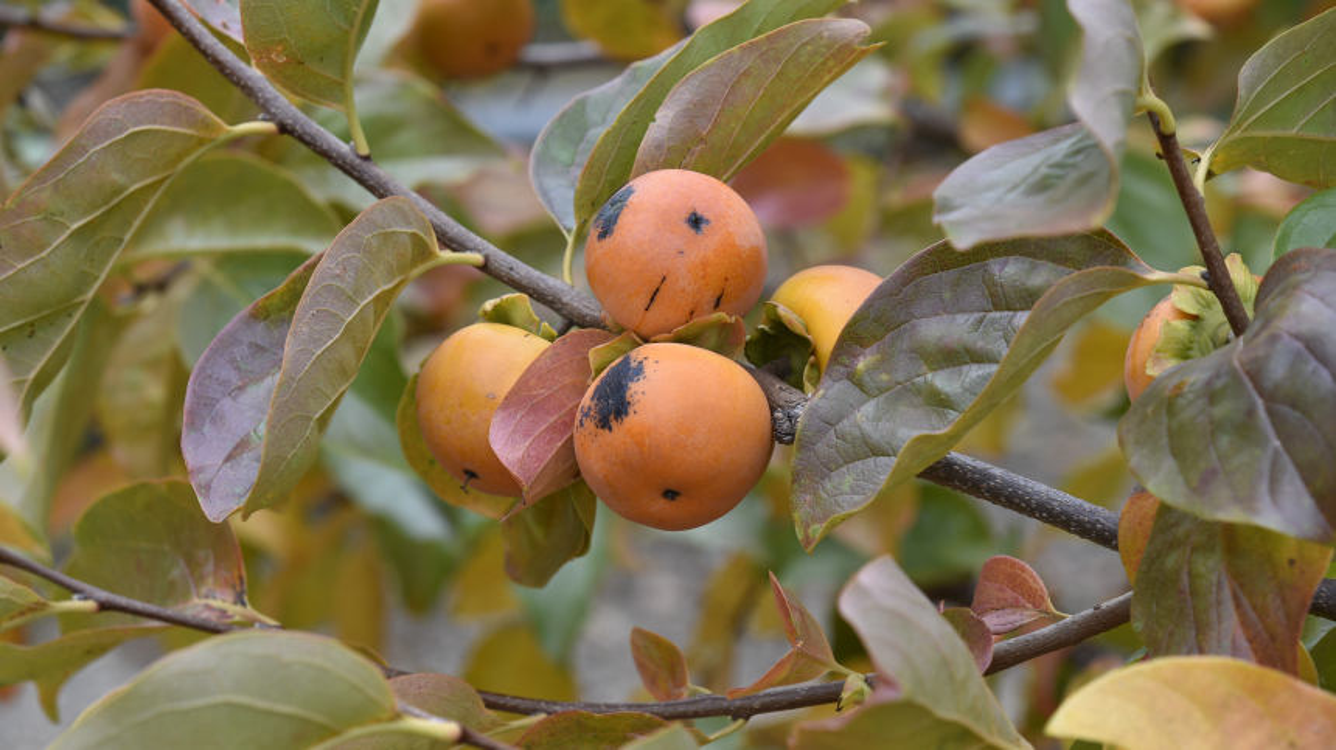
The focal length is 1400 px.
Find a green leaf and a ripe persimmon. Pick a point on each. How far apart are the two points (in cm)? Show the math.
Green leaf: pixel (942, 359), depth ~ 33.4 cm
Ripe persimmon: pixel (673, 435), depth ~ 32.9 cm
Offset in the image plane ~ 6.7 cm
Depth offset = 33.4 - 32.9 = 0.5 cm
Straight-line distance = sqrt(offset in the image plane**2 + depth offset**2) = sqrt(6.7**2 + 0.5**2) = 6.7 cm
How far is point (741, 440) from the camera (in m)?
0.337
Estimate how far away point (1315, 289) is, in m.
0.300
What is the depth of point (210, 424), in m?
0.366
